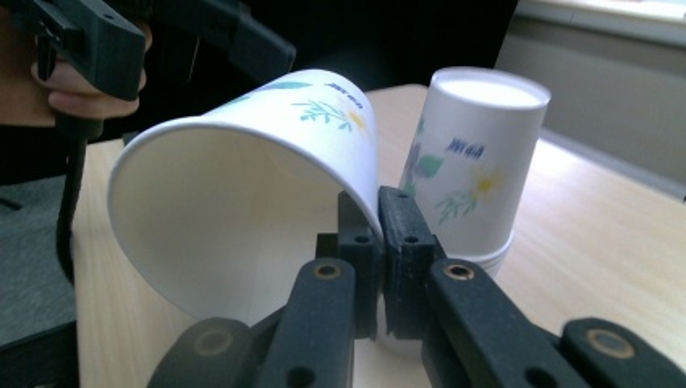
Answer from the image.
**Question:** Range to pixel (348, 238)? Give it in mm. A rough figure will do. Format: JSON
**Answer:** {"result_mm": 77}

**Question:** What is the true 3D distance from pixel (465, 83) to pixel (646, 83)? Give it in mm. A rough figure will do. Format: JSON
**Answer:** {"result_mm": 1448}

**Question:** From the viewpoint of this shot, is pixel (196, 223) under 60 mm away? Format: JSON
**Answer:** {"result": false}

**Question:** Depth ordering question: pixel (484, 92) in front of pixel (646, 83) relative to the camera? Format: JSON
**Answer:** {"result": true}

**Question:** How far off is pixel (521, 249) from whoever took this picture? Give it in mm. A rough figure will do. Format: JSON
**Answer:** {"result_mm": 335}

**Question:** Which one's nearer, pixel (114, 353) or pixel (465, 83)? Format: JSON
**Answer:** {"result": "pixel (465, 83)"}

